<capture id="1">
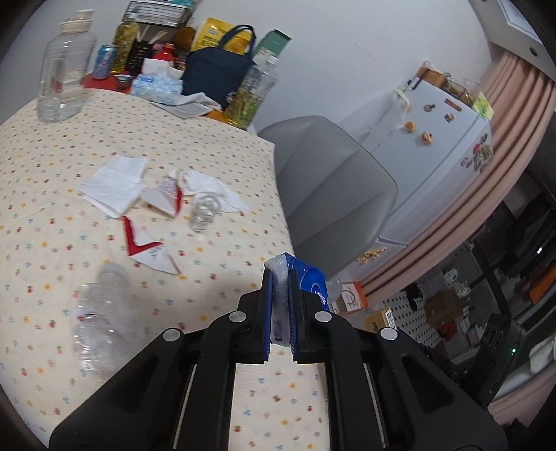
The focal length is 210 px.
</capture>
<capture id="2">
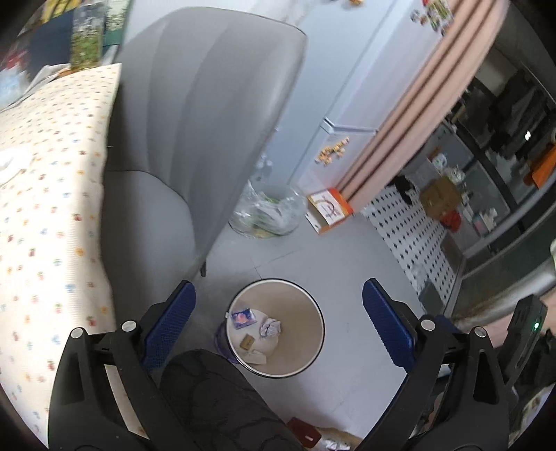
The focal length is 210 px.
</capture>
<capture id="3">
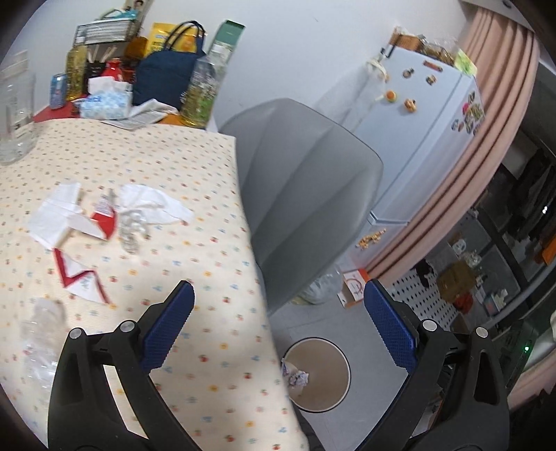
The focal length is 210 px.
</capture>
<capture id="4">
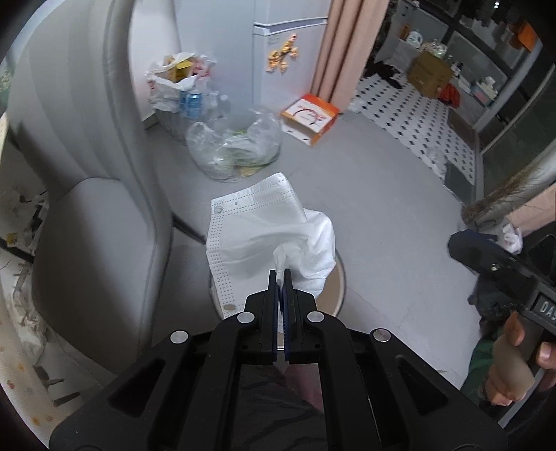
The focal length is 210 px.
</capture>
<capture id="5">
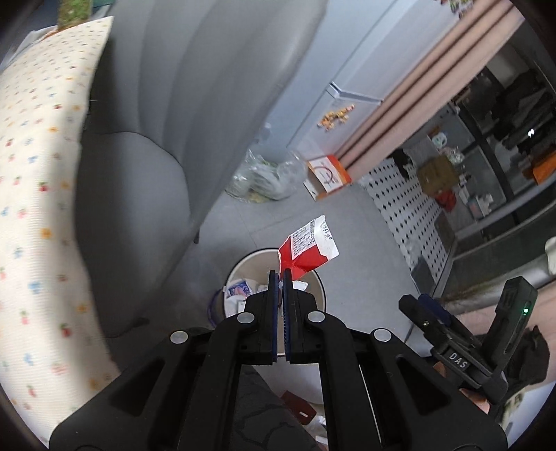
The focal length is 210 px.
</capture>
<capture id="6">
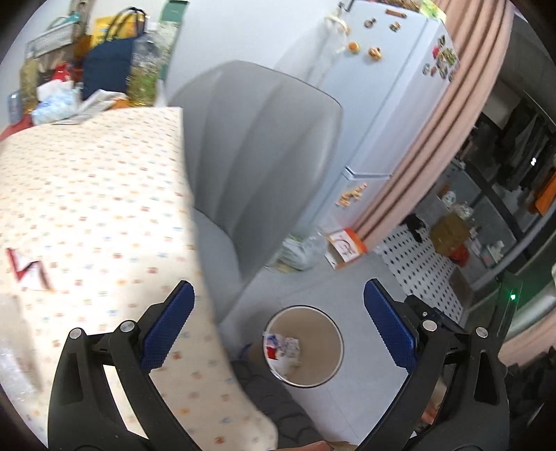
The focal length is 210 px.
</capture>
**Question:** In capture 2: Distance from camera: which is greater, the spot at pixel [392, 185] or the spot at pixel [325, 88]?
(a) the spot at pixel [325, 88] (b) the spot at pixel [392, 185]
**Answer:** (b)

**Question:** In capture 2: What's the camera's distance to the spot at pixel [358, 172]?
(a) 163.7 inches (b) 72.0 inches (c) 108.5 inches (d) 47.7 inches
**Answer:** (d)

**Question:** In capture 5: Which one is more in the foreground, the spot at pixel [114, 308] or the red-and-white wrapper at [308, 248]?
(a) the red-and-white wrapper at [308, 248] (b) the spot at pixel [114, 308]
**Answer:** (a)

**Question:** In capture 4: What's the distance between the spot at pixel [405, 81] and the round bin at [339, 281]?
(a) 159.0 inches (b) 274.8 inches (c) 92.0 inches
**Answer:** (c)

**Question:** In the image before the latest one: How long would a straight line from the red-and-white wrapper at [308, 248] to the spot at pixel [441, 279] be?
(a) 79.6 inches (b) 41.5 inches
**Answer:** (a)

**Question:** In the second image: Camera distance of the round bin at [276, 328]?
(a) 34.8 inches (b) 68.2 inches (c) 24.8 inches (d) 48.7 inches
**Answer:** (c)

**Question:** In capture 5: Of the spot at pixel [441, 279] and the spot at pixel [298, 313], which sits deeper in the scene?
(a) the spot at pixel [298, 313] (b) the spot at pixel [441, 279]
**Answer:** (b)

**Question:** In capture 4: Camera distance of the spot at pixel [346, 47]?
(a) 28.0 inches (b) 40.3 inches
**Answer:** (a)

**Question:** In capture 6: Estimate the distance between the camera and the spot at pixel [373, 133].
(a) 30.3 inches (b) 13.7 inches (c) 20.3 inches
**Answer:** (a)

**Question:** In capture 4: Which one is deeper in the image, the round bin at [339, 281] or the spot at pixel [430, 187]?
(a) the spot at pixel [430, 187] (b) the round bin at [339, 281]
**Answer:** (a)

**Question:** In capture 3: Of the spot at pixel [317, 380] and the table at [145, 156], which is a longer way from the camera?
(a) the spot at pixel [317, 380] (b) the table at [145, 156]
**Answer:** (a)

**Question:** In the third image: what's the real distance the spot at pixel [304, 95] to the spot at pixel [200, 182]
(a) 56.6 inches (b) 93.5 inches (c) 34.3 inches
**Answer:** (c)

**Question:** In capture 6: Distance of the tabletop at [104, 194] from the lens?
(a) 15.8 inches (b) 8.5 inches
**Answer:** (b)

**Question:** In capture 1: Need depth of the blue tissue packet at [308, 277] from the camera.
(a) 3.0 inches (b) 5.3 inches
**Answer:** (b)

